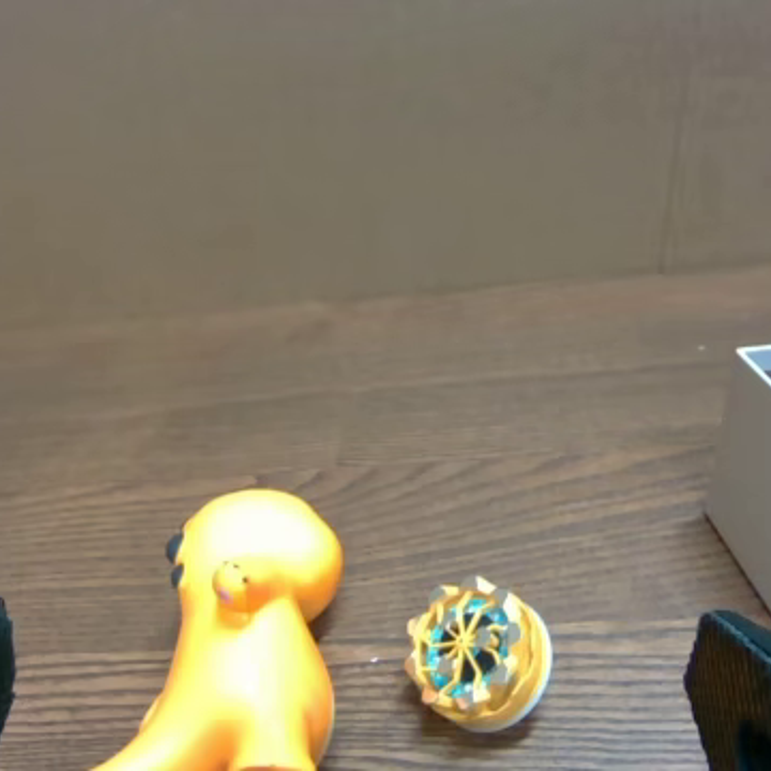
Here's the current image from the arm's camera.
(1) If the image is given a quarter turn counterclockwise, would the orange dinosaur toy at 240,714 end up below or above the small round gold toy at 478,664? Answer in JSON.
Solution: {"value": "below"}
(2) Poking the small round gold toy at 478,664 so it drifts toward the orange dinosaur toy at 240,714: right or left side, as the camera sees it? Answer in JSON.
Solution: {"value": "right"}
